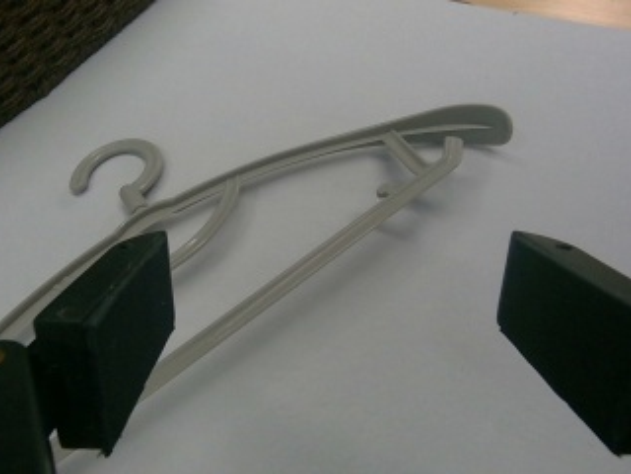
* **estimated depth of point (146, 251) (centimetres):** 8.6
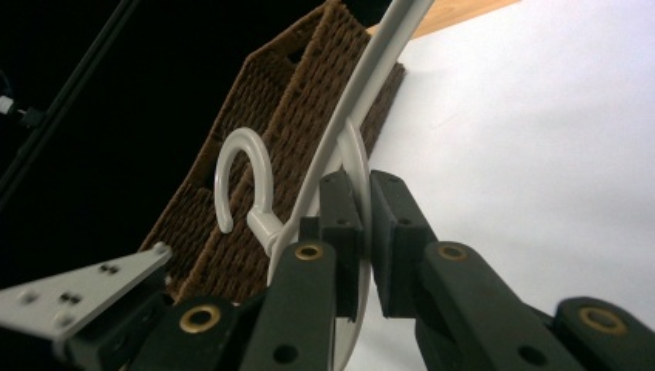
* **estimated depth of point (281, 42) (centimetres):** 46.7
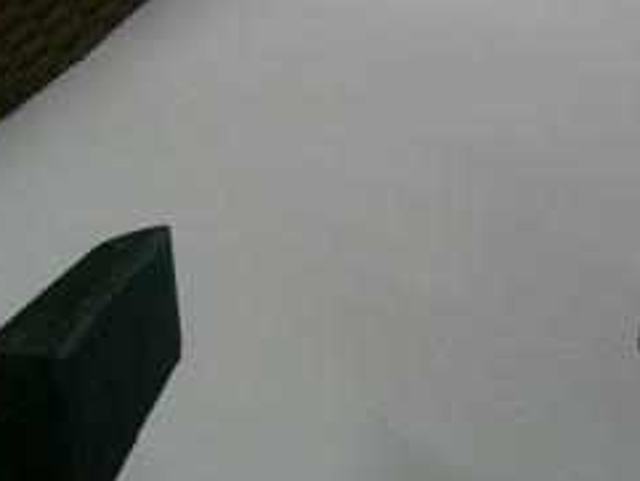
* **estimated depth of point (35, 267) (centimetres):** 28.3
